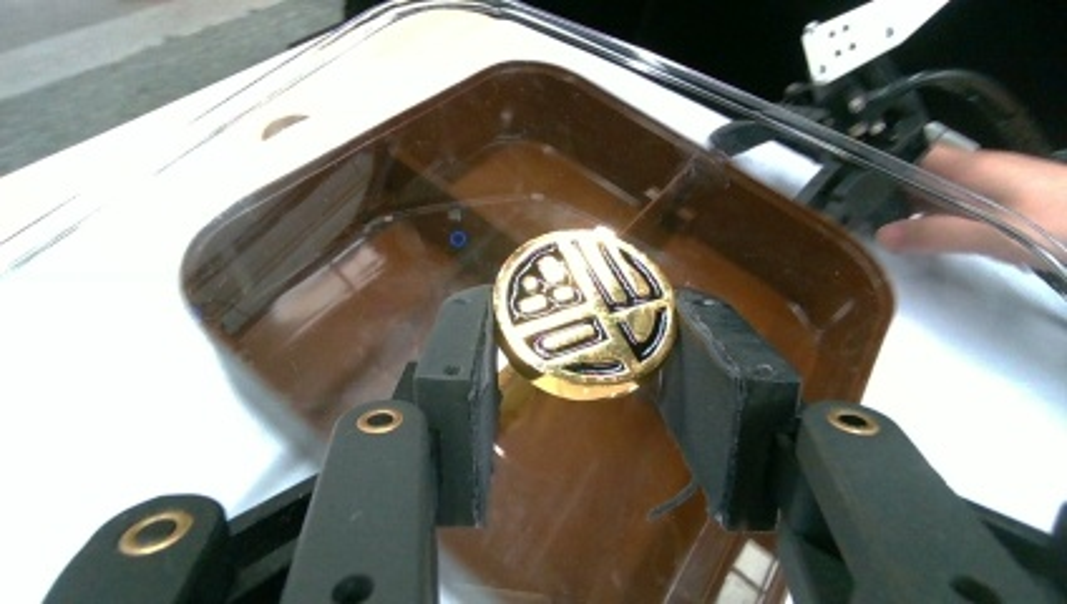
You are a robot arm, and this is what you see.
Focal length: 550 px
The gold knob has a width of 0.03 metres.
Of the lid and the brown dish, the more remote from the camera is the lid.
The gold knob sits 0.10 metres from the camera.
